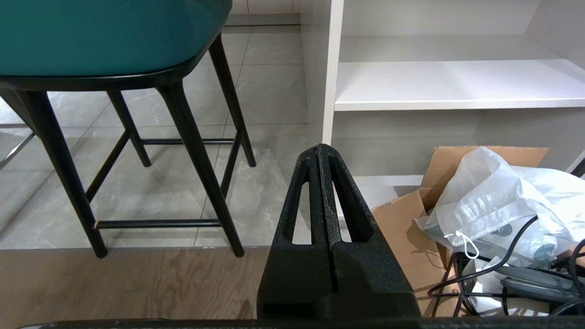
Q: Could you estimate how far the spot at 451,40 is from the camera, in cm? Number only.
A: 75
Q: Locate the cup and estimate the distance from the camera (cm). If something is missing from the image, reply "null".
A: null
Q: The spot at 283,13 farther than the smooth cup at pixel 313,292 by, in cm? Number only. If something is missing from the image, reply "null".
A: null
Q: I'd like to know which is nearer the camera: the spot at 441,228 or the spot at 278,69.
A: spot at 441,228
